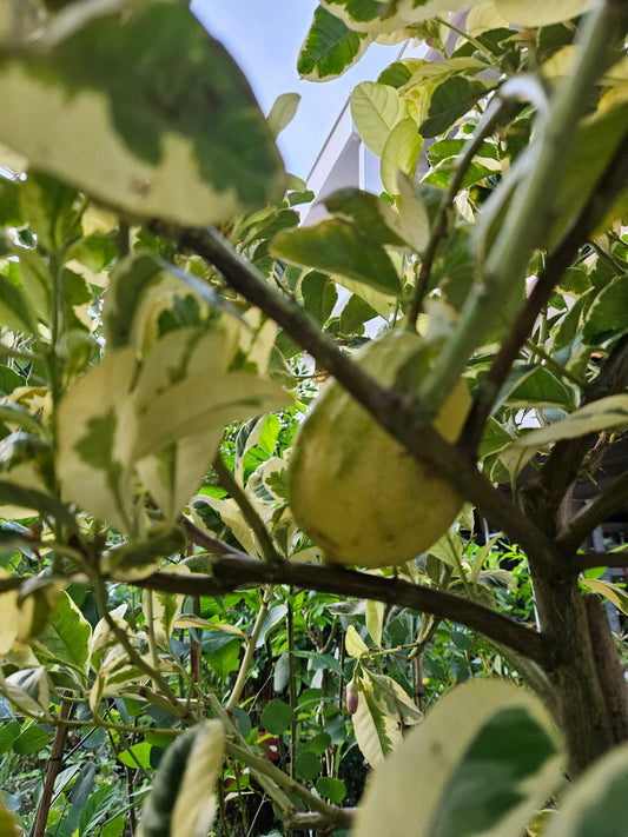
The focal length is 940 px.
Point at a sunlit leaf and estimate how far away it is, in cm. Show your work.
Location: (66, 636)
Endpoints: (64, 591), (70, 666)
Size in pixels = sqrt((70 - 64)^2 + (666 - 591)^2) = 75 px
Physical size ≈ 5.2 cm
Depth = focal length * physical size / size in pixels = 940 * 5.2 / 75 = 65.2 cm
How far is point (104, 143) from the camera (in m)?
0.254
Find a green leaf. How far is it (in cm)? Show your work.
Location: (99, 440)
Endpoints: (94, 516), (108, 353)
Size in pixels = sqrt((108 - 94)^2 + (516 - 353)^2) = 164 px
Physical size ≈ 6.0 cm
Depth = focal length * physical size / size in pixels = 940 * 6.0 / 164 = 34.4 cm
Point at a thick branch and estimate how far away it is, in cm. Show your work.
Location: (363, 591)
Endpoints: (140, 580), (543, 637)
Size in pixels = sqrt((543 - 140)^2 + (637 - 580)^2) = 407 px
Physical size ≈ 17.6 cm
Depth = focal length * physical size / size in pixels = 940 * 17.6 / 407 = 40.6 cm
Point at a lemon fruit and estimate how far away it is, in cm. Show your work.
Location: (370, 472)
Endpoints: (361, 564), (387, 333)
Size in pixels = sqrt((387 - 361)^2 + (564 - 333)^2) = 232 px
Physical size ≈ 9.6 cm
Depth = focal length * physical size / size in pixels = 940 * 9.6 / 232 = 38.9 cm
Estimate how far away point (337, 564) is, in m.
0.419
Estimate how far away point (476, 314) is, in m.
0.283
